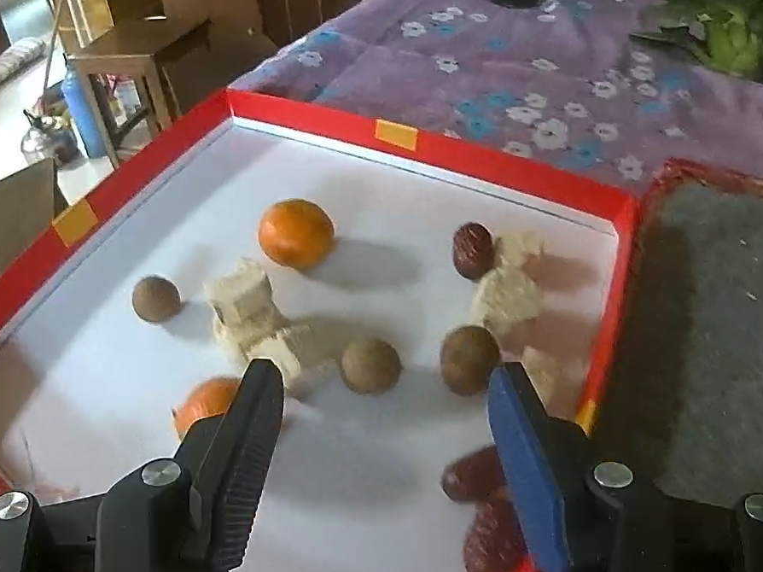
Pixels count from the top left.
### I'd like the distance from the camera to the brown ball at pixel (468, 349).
18.8 centimetres

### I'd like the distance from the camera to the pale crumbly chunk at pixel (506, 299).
19.6 centimetres

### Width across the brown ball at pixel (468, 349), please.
2.2 centimetres

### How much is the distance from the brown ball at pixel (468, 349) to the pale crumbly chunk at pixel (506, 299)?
2.5 centimetres

